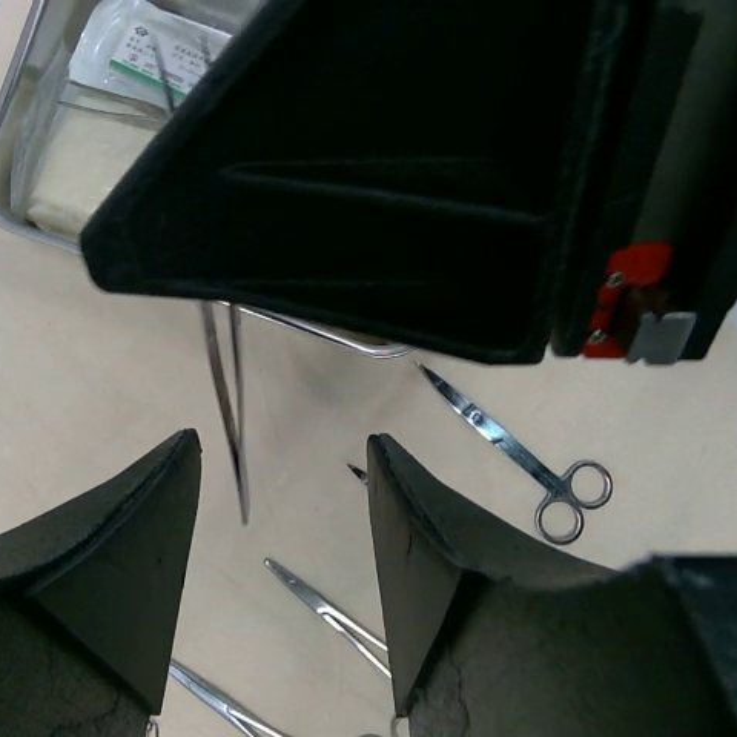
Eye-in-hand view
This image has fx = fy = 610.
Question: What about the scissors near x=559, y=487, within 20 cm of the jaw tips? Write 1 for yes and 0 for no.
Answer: 0

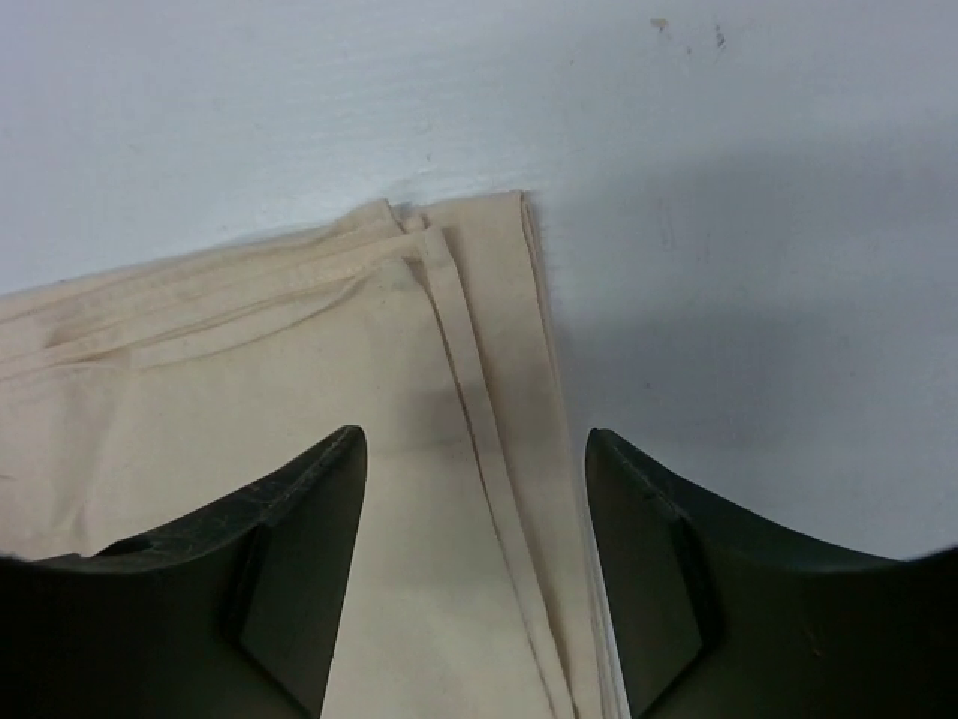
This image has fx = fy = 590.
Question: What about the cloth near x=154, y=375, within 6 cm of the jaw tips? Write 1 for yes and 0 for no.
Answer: 0

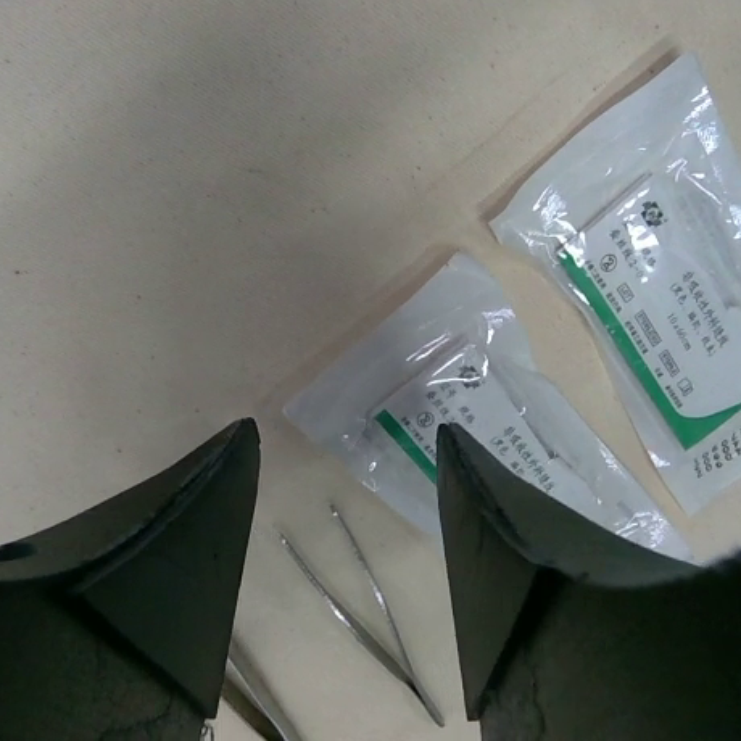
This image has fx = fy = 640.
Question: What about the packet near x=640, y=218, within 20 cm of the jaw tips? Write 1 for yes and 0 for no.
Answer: 1

